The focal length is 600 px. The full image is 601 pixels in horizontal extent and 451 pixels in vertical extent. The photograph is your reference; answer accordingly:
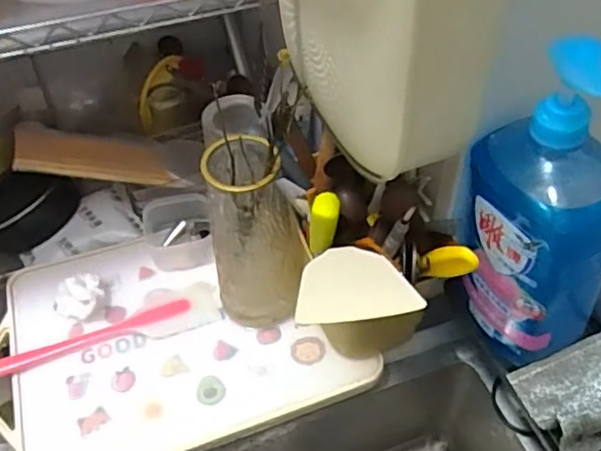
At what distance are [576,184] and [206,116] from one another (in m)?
0.373

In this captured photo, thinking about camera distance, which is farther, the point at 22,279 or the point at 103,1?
the point at 22,279

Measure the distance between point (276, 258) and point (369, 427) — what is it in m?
0.273

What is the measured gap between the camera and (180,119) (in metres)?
0.813

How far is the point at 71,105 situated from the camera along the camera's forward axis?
970mm

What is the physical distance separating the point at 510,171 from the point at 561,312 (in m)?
0.130

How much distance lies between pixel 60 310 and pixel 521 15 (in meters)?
0.552

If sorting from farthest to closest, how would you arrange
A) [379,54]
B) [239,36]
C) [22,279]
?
1. [239,36]
2. [22,279]
3. [379,54]

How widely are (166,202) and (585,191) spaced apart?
1.606 feet

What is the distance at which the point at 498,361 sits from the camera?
1.791 feet

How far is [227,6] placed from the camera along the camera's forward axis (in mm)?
512

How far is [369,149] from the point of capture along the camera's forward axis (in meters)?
0.412

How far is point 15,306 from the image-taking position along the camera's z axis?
2.247 feet

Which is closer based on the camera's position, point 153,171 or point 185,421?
point 185,421

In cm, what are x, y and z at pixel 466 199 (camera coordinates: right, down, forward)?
(13.3, -2.1, 47.7)

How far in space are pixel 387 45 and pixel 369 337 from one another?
36.1 cm

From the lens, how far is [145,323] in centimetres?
65.6

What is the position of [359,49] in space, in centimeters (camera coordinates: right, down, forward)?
(3.6, -10.7, 36.9)

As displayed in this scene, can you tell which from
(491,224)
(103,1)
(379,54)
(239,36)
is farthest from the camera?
(239,36)

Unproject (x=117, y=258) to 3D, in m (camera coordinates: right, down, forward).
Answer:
(-0.214, 0.038, 0.718)

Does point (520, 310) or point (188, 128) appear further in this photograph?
point (188, 128)

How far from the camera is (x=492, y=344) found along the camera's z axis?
54.5cm

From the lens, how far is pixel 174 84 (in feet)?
2.737
